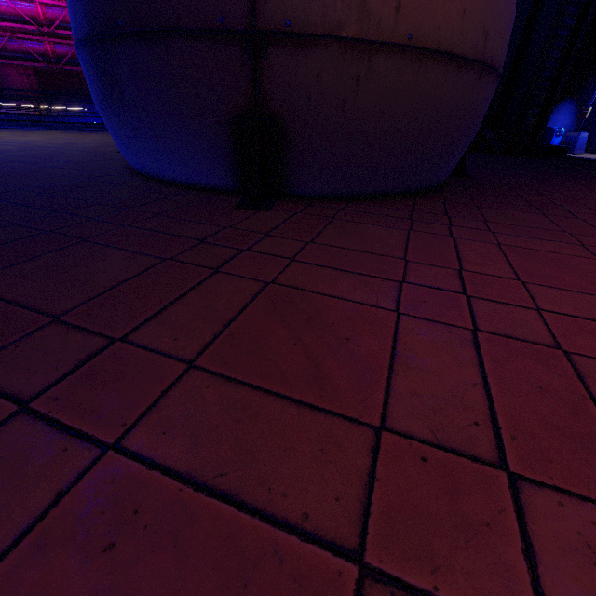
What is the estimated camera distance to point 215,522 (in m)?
0.87

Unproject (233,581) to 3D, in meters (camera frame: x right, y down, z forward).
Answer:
(-0.17, 0.73, 0.76)

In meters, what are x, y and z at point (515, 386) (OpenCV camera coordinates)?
(1.02, 0.42, 1.39)

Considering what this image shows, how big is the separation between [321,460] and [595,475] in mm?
968

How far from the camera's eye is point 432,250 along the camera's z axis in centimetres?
283

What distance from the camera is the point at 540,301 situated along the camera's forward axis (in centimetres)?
210

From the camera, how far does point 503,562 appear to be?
2.72ft

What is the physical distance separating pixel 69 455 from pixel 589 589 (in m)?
1.58

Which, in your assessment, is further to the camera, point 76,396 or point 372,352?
point 372,352

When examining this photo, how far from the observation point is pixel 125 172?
5.21 metres

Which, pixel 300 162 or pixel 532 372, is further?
pixel 300 162

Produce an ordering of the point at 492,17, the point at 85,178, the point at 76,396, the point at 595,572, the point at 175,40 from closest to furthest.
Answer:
the point at 595,572
the point at 76,396
the point at 175,40
the point at 492,17
the point at 85,178

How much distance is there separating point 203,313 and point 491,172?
8.87 metres

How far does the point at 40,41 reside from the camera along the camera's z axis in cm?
2789

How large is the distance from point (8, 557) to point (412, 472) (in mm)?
1180

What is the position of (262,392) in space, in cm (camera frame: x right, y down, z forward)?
(-15, 41, 129)

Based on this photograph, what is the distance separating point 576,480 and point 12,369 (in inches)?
89.5

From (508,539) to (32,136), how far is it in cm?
1356

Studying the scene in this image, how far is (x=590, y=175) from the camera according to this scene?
8383mm

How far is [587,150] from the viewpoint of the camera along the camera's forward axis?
1766 centimetres

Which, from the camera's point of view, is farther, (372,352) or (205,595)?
(372,352)

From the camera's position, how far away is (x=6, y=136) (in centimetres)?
895

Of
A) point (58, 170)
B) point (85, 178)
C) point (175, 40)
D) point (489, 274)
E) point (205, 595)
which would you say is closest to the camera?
point (205, 595)
